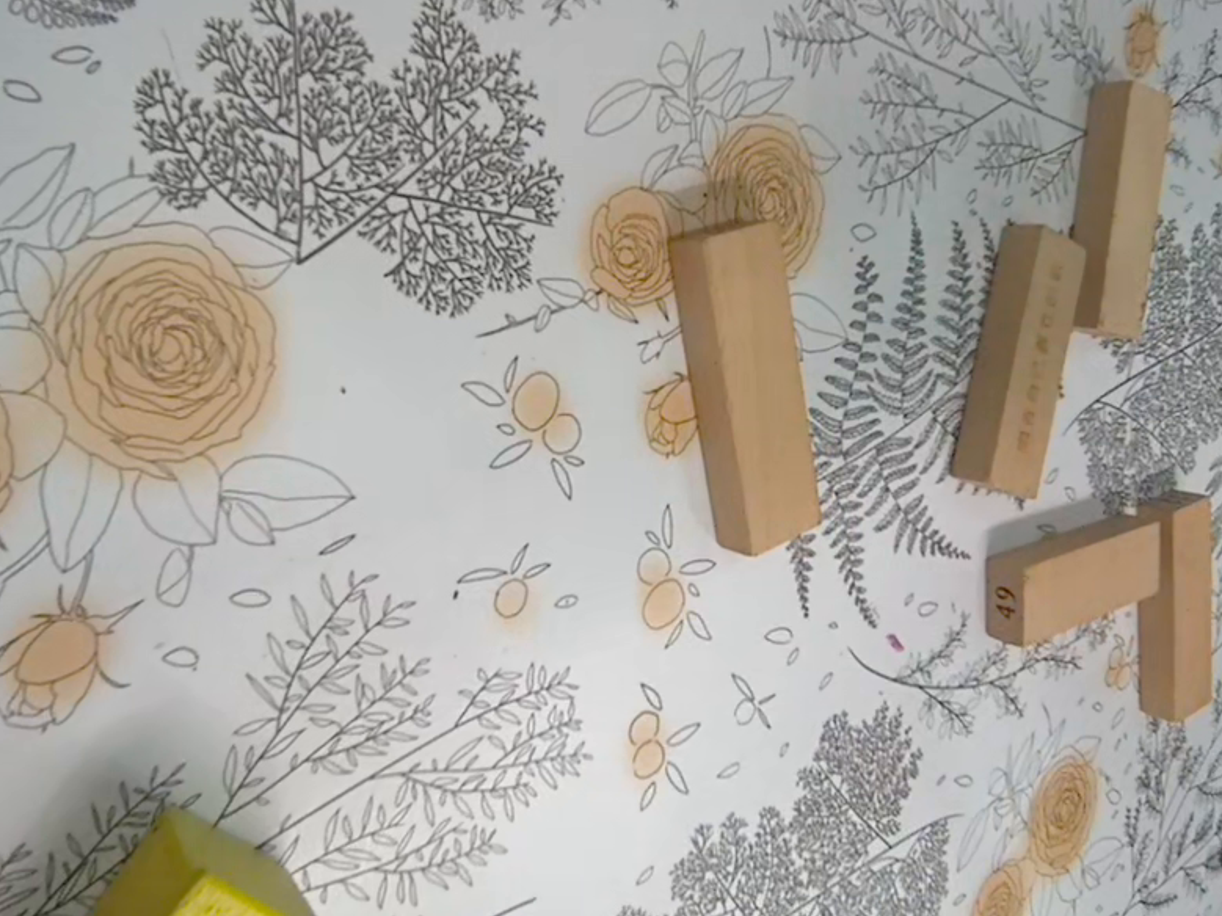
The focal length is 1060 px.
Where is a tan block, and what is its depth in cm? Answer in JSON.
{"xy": [733, 286], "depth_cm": 25.1}
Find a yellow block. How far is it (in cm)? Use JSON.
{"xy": [200, 907], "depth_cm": 17.8}
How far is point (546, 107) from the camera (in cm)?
23.4
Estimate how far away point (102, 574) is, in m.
0.192
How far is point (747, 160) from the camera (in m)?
0.268
